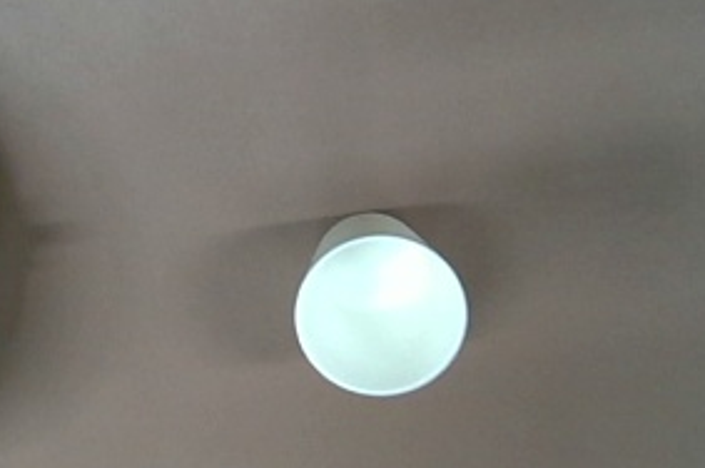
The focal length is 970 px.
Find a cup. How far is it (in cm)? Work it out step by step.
Pixel: (382, 304)
Edge pixels: (306, 272), (460, 348)
Size in pixels = sqrt((460 - 306)**2 + (348 - 272)**2) = 172 px
Real size ~ 7.8 cm
Depth = focal length * real size / size in pixels = 970 * 7.8 / 172 = 44.0 cm
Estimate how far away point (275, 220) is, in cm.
51.8
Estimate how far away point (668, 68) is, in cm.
48.4
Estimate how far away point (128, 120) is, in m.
0.511
